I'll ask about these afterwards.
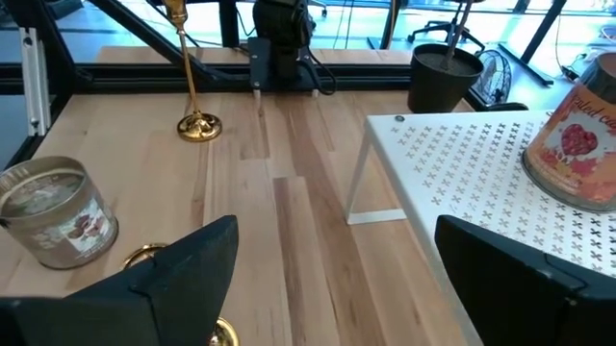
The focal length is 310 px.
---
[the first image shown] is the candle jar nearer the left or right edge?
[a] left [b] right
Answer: [a]
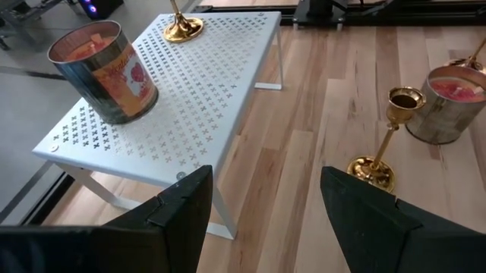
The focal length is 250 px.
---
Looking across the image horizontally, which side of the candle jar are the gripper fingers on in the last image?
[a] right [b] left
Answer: [a]
